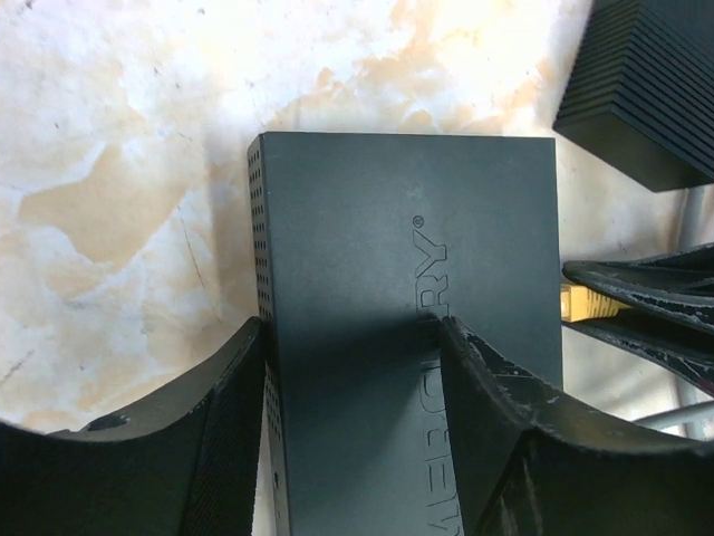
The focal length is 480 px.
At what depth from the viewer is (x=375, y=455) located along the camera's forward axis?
0.14 metres

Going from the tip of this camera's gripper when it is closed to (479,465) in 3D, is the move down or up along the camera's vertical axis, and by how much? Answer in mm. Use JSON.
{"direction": "down", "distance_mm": 20}

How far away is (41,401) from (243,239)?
0.07m

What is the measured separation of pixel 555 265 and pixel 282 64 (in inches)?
4.40

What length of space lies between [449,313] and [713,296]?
0.10 metres

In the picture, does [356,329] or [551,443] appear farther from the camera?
[356,329]

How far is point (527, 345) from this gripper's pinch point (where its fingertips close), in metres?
0.06

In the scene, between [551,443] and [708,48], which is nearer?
[551,443]

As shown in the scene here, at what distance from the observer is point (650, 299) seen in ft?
0.54

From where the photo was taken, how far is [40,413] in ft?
0.44

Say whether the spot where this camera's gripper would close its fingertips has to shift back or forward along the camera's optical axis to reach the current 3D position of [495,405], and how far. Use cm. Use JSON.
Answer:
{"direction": "back", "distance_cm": 6.4}

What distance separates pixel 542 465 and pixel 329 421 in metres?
0.08

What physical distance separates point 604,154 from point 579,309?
0.228 feet

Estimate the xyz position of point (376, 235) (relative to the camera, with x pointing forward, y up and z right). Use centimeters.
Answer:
(14.0, 1.0, 0.6)

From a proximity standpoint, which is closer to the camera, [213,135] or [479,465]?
[479,465]

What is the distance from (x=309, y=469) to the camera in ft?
0.44

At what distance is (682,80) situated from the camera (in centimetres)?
18.4

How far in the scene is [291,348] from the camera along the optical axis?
132 mm

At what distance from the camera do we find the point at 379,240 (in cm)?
14.0

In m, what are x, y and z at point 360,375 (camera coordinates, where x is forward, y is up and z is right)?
(0.139, -0.031, 0.001)

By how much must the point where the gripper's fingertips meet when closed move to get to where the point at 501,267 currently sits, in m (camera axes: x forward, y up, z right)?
(0.006, 0.020, 0.045)

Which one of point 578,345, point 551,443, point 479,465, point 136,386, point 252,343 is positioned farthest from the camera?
point 578,345

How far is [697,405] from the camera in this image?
0.752 feet

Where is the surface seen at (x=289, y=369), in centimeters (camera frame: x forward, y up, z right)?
(13.2, -2.8, -1.8)

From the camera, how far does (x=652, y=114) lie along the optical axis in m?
0.18

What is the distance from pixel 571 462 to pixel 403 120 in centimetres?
13.7

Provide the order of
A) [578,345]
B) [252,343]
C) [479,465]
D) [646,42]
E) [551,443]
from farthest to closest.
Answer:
[578,345] > [646,42] > [252,343] > [479,465] > [551,443]
